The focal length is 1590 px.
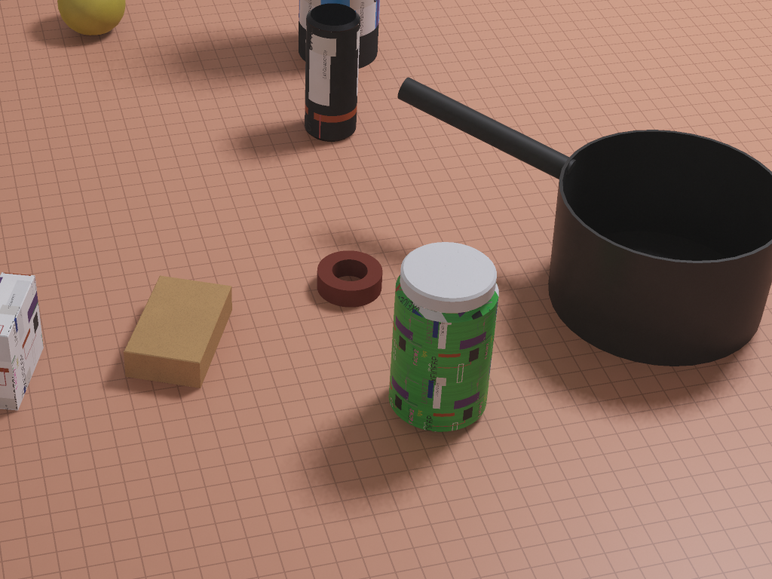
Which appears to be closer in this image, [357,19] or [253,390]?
[253,390]

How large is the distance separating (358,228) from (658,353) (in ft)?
1.046

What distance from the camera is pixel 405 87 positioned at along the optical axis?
144.1cm

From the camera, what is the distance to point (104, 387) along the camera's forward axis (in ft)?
4.322

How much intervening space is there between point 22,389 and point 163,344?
0.394ft

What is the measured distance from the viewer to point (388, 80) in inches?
67.77

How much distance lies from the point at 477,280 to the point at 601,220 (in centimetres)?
31.0

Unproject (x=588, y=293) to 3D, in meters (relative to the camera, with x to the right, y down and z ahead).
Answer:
(0.174, 0.004, 1.361)

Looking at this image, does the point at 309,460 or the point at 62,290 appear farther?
the point at 62,290

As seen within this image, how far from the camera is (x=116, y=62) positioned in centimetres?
172.6

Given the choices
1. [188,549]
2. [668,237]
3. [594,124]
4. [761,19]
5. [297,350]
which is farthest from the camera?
[761,19]

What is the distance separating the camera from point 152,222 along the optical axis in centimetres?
150.1

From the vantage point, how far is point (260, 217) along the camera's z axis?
4.967 ft

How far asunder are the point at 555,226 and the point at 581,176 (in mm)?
68

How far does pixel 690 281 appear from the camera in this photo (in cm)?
131.0

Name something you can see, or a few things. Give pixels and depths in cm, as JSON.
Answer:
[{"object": "jar", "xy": [442, 336], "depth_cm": 122.3}]

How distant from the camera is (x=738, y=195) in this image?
1450mm

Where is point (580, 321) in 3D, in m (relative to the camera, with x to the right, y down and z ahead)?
(0.170, 0.028, 1.386)
